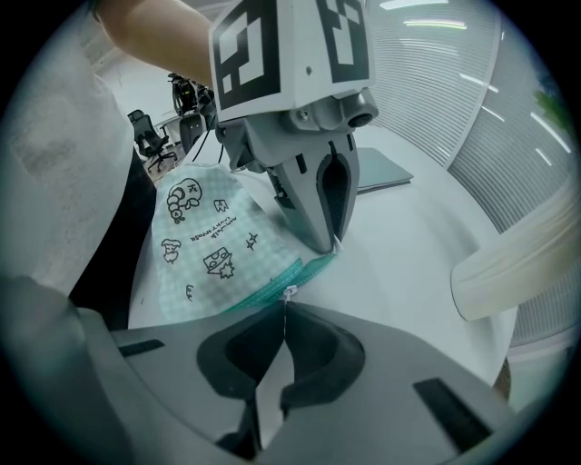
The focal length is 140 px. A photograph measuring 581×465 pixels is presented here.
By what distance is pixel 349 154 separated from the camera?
0.363 feet

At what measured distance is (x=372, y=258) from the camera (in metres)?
0.14

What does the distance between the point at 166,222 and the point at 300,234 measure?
135 millimetres

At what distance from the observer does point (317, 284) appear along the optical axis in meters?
0.13

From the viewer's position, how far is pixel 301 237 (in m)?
0.15

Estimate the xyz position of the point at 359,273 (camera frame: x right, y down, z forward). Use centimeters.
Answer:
(7.6, 4.4, 13.4)

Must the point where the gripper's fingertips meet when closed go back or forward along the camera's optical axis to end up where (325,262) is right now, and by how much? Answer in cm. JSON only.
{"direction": "forward", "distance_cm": 1.9}

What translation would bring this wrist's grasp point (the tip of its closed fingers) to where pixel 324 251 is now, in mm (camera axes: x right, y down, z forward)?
(43, -35, 24)

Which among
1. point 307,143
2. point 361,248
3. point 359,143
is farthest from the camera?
point 359,143

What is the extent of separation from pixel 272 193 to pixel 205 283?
0.15m

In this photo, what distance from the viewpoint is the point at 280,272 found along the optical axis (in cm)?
11.3

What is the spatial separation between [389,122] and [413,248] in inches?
45.64

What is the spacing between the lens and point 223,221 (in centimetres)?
13.6

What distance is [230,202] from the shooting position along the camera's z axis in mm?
154

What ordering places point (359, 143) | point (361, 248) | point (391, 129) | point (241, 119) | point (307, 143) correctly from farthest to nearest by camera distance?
point (391, 129)
point (359, 143)
point (361, 248)
point (307, 143)
point (241, 119)

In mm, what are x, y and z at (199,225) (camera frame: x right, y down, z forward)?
(-89, -7, 125)

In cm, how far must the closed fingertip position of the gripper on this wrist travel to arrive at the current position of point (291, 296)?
2.0

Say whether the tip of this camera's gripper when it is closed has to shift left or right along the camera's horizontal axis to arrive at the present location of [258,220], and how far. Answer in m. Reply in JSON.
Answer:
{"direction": "left", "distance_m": 0.024}

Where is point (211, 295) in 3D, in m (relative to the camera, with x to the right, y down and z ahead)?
(-0.061, 0.050, 0.096)

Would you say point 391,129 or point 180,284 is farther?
point 391,129

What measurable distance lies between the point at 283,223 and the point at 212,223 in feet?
0.27

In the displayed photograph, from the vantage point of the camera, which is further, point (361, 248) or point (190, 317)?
point (361, 248)

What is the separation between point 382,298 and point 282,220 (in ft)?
0.48

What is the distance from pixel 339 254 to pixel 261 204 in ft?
0.40

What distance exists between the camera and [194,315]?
9.0 centimetres

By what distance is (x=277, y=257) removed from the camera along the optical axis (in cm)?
12.0

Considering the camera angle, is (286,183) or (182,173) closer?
(286,183)
